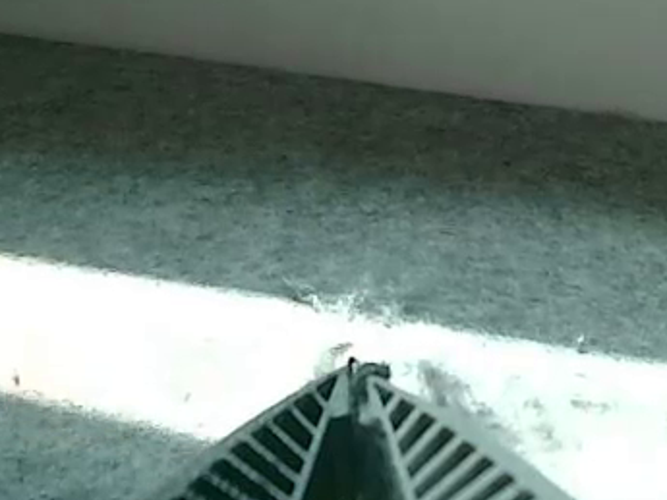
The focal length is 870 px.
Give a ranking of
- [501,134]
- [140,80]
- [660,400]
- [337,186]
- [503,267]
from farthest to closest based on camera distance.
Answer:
[140,80]
[501,134]
[337,186]
[503,267]
[660,400]

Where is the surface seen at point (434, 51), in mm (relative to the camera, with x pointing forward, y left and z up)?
(457, -53, 105)

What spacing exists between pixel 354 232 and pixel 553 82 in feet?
0.528

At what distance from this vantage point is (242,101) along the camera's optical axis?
0.453 metres

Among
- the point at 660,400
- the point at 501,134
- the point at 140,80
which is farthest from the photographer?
the point at 140,80

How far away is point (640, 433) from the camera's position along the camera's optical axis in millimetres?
275

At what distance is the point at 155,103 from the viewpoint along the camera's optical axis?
1.472 feet

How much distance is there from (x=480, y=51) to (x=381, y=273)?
0.168m

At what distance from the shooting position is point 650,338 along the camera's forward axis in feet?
1.019

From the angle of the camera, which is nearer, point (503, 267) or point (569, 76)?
point (503, 267)

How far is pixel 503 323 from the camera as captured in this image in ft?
1.040

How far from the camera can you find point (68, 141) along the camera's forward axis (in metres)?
0.417

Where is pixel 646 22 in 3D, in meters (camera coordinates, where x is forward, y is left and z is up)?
(0.421, -0.155, 0.113)

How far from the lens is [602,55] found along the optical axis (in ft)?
1.429

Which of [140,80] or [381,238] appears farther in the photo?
[140,80]

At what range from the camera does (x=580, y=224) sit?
1.210ft

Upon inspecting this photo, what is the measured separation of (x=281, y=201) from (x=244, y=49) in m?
0.139

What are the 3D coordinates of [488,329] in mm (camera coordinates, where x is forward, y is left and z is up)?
(315, -56, -29)

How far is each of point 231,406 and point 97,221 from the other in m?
0.121

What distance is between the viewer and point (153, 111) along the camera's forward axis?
17.44 inches

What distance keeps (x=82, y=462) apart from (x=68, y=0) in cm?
31.0

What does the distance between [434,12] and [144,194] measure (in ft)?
0.577

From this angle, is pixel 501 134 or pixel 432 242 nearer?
pixel 432 242
